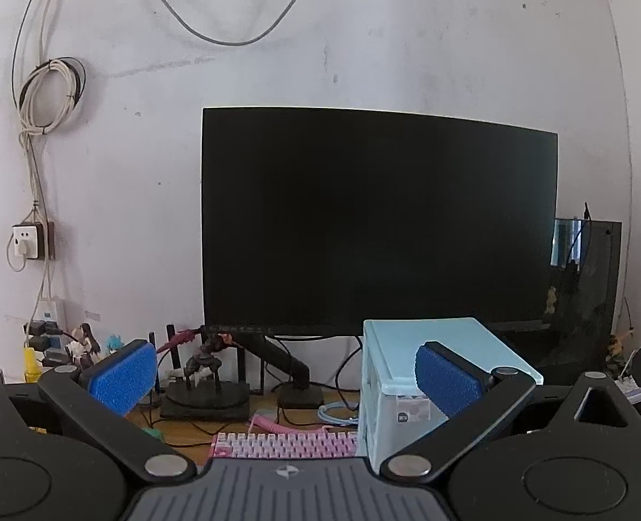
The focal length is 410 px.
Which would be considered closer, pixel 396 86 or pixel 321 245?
pixel 321 245

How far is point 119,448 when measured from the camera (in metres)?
0.062

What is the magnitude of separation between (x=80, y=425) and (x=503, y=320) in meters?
0.685

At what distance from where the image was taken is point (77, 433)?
2.67 inches

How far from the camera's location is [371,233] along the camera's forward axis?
0.601m

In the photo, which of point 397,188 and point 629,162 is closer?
point 397,188

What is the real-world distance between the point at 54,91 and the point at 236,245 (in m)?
0.702

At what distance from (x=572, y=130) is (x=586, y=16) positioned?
1.347 feet

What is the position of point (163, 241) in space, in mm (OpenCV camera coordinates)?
(-357, -44, 881)

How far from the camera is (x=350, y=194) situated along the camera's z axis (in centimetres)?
58.8

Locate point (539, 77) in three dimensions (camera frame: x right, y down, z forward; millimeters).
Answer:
(596, -482, 902)

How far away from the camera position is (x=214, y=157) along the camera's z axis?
56.3 centimetres

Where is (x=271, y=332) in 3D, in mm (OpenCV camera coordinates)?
(-74, 111, 616)

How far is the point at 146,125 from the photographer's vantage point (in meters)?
0.843

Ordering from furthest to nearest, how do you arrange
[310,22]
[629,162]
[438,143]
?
[629,162], [310,22], [438,143]

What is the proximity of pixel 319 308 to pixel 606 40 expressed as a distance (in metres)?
1.207

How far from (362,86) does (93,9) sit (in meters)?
0.728

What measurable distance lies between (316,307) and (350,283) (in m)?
0.063

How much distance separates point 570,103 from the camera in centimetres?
91.8

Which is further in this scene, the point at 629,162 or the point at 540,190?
the point at 629,162

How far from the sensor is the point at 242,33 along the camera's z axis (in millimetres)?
832

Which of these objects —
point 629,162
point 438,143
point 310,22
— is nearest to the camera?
point 438,143

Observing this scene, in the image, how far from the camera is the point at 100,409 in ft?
0.245
